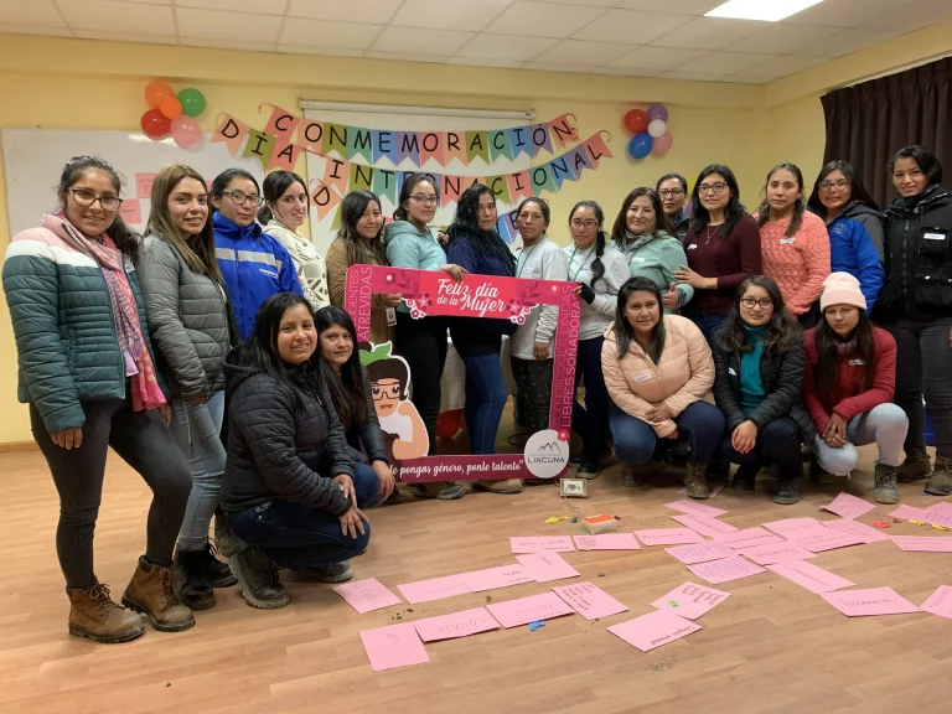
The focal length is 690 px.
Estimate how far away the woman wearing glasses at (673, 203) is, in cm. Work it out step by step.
Edges: (677, 173), (682, 242)
Actual span: about 38.7 cm
Span in pixels = sqrt((682 - 677)^2 + (242 - 173)^2) = 69 px
Distance from the camera = focal length * actual span / span in pixels = 690 * 38.7 / 69 = 387.0 cm
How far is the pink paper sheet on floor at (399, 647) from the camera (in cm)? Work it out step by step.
Edges: (366, 654), (423, 642)
Actual span: about 16.5 cm
Span in pixels = sqrt((423 - 366)^2 + (654 - 642)^2) = 58 px
Distance from the camera = focal length * actual span / span in pixels = 690 * 16.5 / 58 = 196.3 cm
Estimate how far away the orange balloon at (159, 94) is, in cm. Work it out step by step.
Edges: (145, 100), (169, 85)
Actual span: about 18.6 cm
Span in pixels = sqrt((169 - 145)^2 + (100 - 85)^2) = 28 px
Distance from the camera = focal length * actual span / span in pixels = 690 * 18.6 / 28 = 458.4 cm
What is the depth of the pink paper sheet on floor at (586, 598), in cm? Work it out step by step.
Edges: (553, 589), (628, 609)
Actual span: about 24.8 cm
Span in pixels = sqrt((628 - 553)^2 + (609 - 589)^2) = 78 px
Distance from the camera = focal length * actual span / span in pixels = 690 * 24.8 / 78 = 219.4 cm
